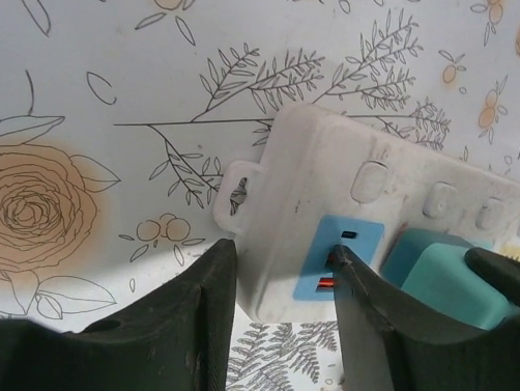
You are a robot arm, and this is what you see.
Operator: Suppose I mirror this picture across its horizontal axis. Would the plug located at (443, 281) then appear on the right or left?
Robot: right
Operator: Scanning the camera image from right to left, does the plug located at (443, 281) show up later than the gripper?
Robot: no
